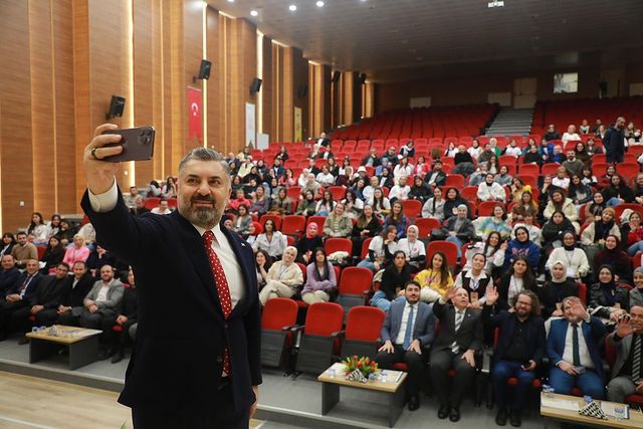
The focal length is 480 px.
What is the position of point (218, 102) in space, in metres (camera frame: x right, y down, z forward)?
(-2.70, -2.92, 12.48)

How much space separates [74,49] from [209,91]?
3619 mm

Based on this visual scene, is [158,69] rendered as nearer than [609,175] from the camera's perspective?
No

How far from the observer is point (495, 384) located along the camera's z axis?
3643 millimetres

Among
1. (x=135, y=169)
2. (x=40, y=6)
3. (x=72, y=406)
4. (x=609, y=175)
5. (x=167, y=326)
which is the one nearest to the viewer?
(x=167, y=326)

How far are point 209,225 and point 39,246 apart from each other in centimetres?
733

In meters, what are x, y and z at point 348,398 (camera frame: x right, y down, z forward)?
(0.22, 1.55, 4.03)

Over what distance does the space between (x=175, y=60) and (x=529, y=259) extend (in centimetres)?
903

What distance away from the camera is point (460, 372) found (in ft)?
12.2

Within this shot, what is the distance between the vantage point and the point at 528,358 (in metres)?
3.73

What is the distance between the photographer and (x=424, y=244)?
20.2 feet

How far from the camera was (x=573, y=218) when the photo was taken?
20.4ft

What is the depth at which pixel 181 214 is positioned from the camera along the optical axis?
50.8 inches

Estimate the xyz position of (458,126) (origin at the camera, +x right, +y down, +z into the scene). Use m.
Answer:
(4.22, -2.72, 14.67)

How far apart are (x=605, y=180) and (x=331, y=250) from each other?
14.7ft

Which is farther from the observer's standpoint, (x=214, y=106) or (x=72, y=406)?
(x=214, y=106)

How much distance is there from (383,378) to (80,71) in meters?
8.34

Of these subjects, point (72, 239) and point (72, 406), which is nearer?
point (72, 406)

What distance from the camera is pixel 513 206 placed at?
6.25 m

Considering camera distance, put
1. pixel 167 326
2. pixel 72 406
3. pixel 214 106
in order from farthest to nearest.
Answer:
pixel 214 106, pixel 72 406, pixel 167 326

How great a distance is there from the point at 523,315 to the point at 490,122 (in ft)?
42.4

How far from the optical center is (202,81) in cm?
1185

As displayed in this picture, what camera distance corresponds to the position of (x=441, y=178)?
8.24 meters
